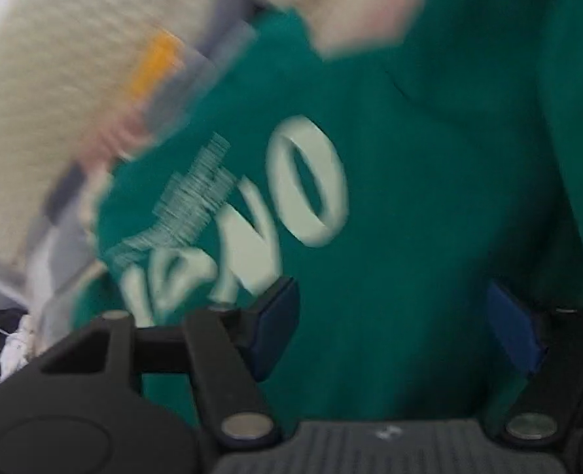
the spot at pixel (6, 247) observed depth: 52.0 inches
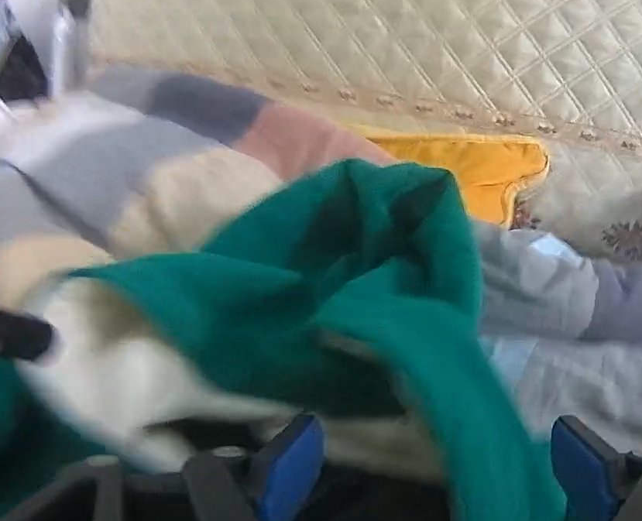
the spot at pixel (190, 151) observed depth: 22.4 inches
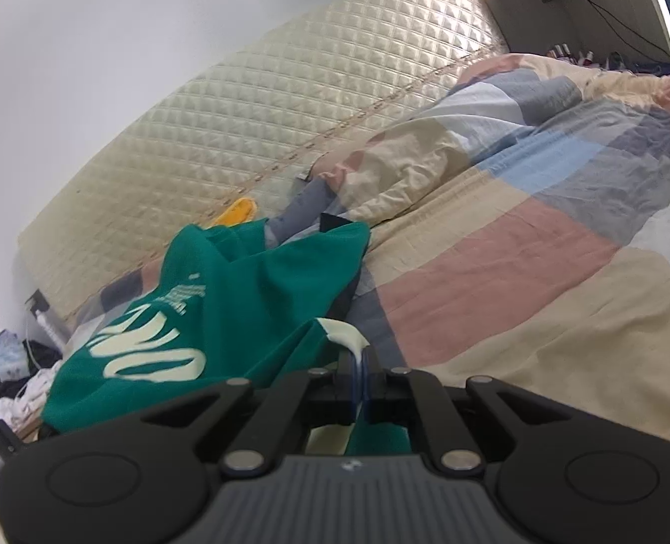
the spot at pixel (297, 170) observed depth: 41.6 inches
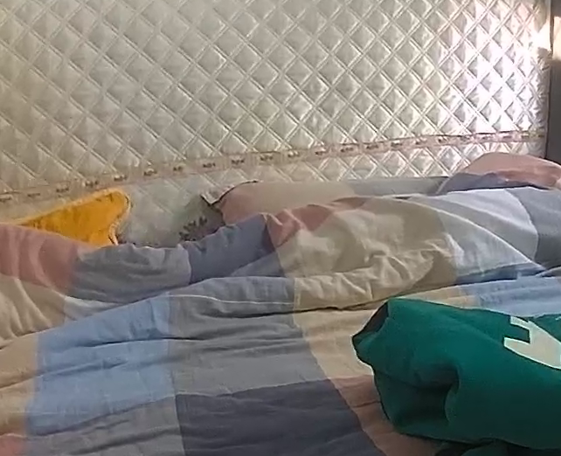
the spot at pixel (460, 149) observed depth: 57.8 inches
